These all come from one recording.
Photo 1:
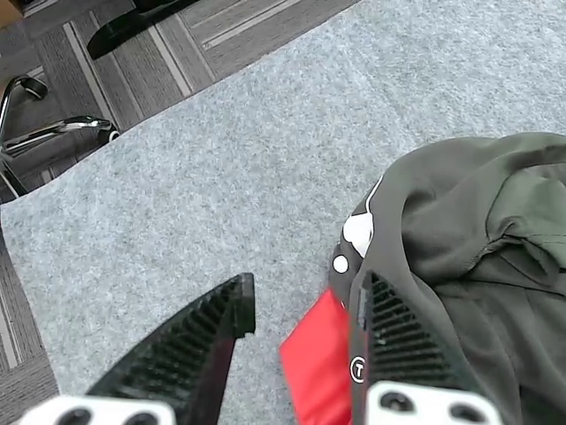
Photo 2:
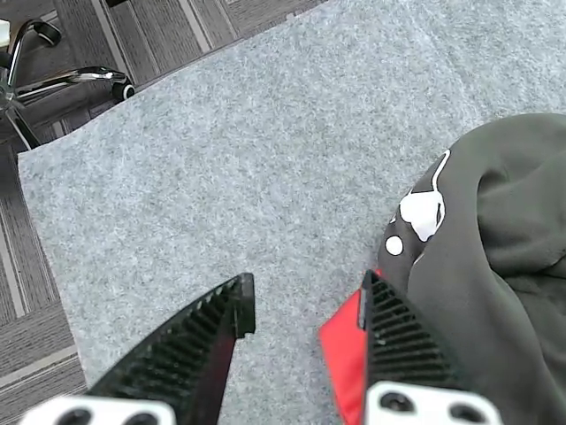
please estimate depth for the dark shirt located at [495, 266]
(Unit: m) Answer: 0.196 meters
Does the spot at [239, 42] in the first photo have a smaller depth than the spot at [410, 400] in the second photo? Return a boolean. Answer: False
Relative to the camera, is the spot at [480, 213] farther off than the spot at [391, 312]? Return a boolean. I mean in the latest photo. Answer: True
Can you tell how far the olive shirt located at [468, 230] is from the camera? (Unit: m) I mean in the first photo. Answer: 0.212 meters
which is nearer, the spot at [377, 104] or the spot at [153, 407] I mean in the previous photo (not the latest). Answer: The spot at [153, 407]
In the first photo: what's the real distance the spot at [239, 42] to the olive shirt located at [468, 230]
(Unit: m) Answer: 1.188 meters
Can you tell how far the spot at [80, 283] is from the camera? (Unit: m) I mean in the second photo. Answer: 0.278 meters
